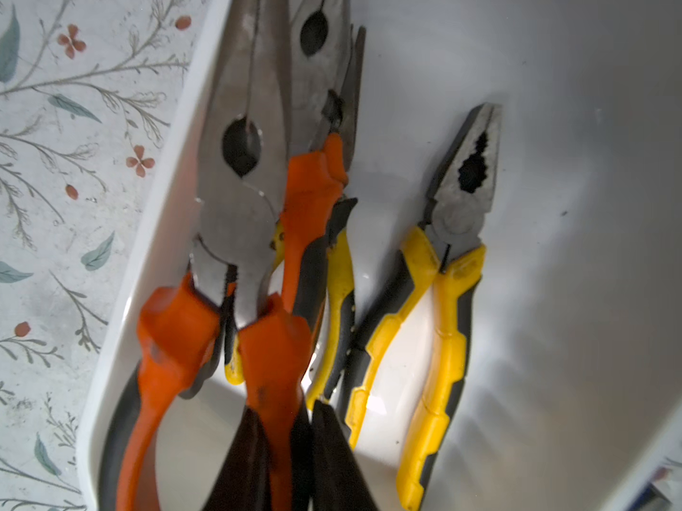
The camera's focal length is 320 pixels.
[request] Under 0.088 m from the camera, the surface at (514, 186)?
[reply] no
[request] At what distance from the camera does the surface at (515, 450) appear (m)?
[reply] 0.146 m
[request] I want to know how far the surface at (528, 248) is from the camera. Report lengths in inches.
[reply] 6.4 in
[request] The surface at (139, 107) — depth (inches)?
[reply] 5.5 in
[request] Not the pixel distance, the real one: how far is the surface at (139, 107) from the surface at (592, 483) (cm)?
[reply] 22.0 cm
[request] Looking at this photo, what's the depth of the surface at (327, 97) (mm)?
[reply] 102 mm
